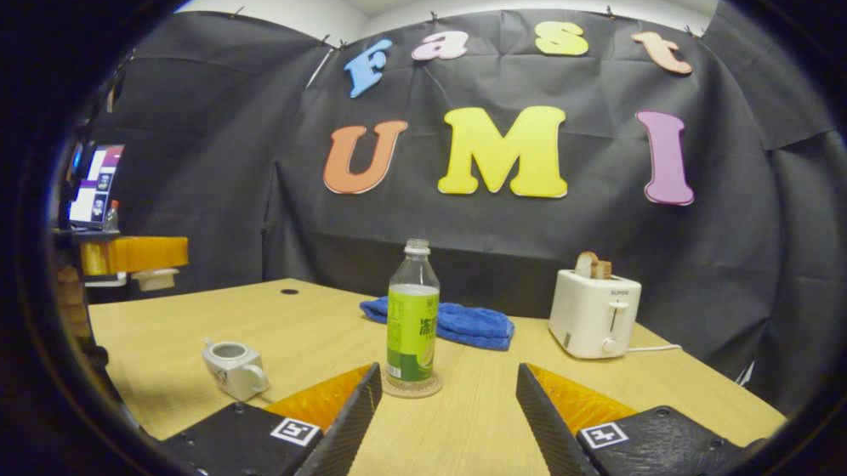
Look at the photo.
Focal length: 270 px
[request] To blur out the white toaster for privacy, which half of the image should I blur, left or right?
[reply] Right
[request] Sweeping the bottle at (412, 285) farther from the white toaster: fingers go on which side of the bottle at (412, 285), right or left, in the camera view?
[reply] Right
